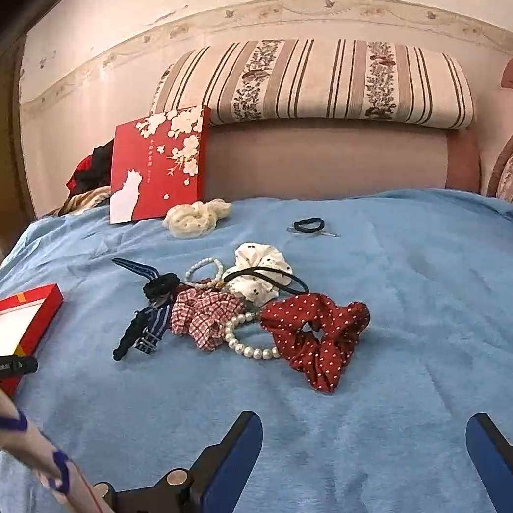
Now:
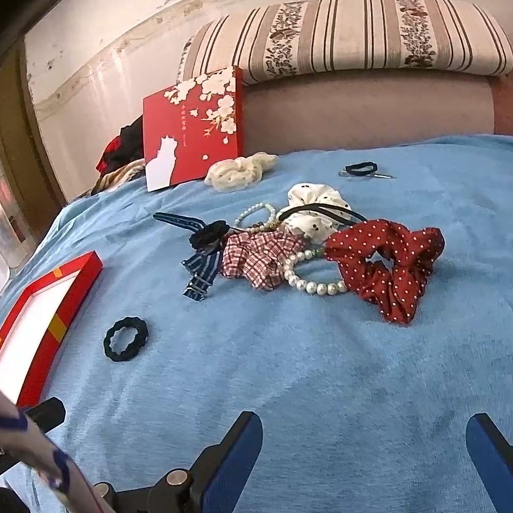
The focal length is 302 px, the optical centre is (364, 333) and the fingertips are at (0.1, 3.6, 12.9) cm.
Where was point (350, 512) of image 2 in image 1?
out of view
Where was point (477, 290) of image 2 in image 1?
[401, 358]
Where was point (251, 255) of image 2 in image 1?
[197, 316]
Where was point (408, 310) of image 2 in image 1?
[331, 381]
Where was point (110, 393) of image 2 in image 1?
[68, 433]
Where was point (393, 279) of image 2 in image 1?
[320, 350]
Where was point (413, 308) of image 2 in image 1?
[336, 379]
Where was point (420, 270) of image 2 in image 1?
[346, 341]
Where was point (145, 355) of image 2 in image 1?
[99, 401]
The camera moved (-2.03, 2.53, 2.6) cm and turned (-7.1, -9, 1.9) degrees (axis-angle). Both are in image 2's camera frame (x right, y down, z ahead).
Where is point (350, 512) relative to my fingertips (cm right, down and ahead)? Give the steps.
Same point in image 1: out of view, so can't triangulate
Depth by eye ≈ 14.4 cm
Right of the camera ≈ -0.8 cm
Down from the camera ≈ 9.8 cm
From the fingertips = (right, down, depth) - fingertips = (-0.8, 9.8, 14.4) - (0.1, 3.6, 12.9) = (-0.9, 6.2, 1.5) cm
Would closing now pinch that exact spot? no
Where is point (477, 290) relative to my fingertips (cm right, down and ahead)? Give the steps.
Same point in image 1: (401, 358)
Lens distortion: too large to triangulate
Depth by eye ≈ 24.2 cm
Right of the camera ≈ 9.6 cm
Down from the camera ≈ -3.7 cm
From the fingertips = (right, down, depth) - fingertips = (9.6, -3.7, 24.2) - (0.1, 3.6, 12.9) = (9.5, -7.3, 11.3) cm
Would closing now pinch that exact spot? no
